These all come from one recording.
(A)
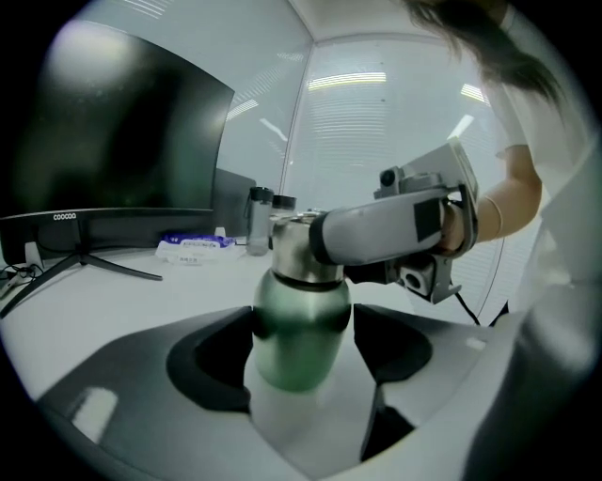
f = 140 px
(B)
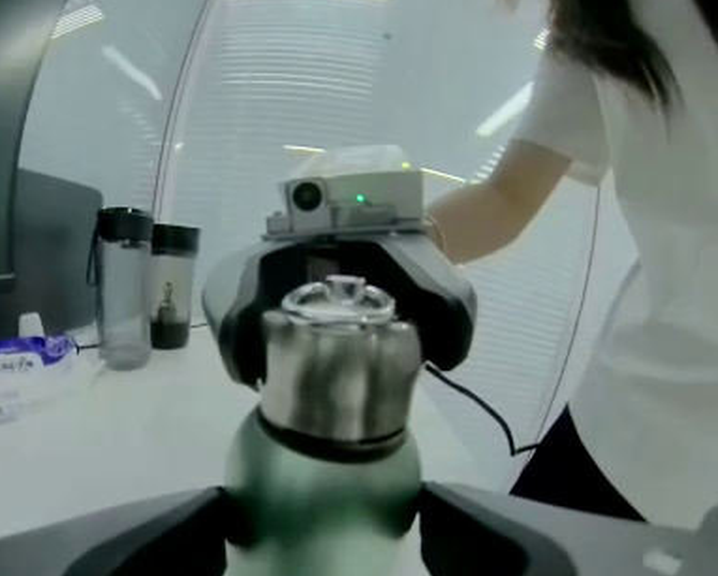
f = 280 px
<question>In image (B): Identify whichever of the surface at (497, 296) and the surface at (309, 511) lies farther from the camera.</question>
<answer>surface at (497, 296)</answer>
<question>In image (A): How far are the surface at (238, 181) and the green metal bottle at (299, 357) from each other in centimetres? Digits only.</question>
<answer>53.8</answer>
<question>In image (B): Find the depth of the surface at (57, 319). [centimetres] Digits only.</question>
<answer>28.8</answer>
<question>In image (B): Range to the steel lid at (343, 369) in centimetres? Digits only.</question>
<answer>7.1</answer>
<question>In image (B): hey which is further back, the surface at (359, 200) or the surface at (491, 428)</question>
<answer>surface at (491, 428)</answer>
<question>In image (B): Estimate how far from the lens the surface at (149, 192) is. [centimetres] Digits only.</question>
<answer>56.7</answer>
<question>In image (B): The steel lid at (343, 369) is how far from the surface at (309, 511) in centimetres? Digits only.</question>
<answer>4.6</answer>
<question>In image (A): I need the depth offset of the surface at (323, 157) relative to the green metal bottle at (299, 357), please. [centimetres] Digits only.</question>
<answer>57.6</answer>
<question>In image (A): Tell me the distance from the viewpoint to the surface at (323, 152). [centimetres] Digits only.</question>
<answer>65.7</answer>
